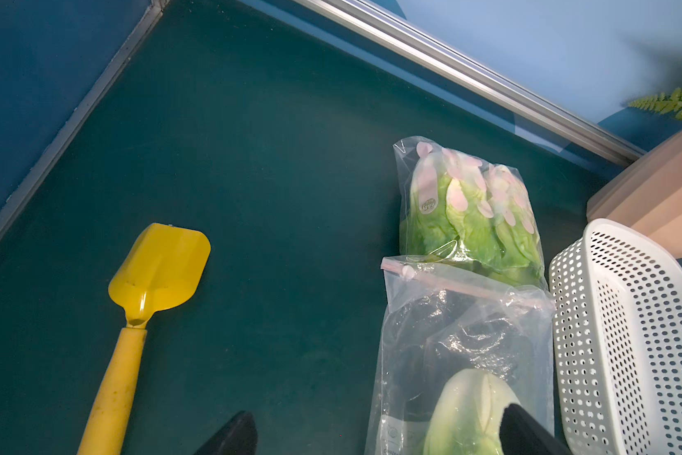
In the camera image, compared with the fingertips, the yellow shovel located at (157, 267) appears higher.
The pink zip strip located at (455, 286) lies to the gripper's right.
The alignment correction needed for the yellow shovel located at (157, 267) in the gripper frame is 18.7 cm left and 2.6 cm down.
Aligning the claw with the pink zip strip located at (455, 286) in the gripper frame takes 8.6 cm right and 7.5 cm down.
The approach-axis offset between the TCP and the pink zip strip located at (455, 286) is 19.3 cm.
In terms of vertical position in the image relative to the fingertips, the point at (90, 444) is further down.
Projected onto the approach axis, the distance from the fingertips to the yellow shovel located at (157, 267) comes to 14.6 cm.
